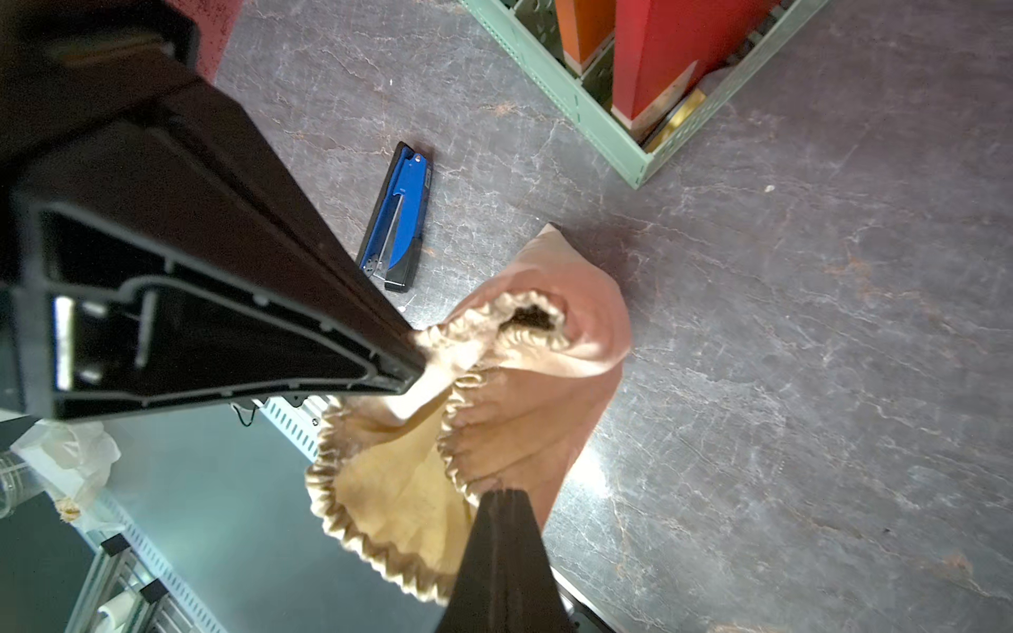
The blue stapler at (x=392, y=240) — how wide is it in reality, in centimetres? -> 5.6 centimetres.
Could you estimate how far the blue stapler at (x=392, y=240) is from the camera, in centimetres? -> 40.7 centimetres.
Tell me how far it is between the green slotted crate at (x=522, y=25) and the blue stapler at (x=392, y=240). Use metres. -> 0.234 metres.
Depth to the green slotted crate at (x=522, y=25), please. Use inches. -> 12.2 inches.
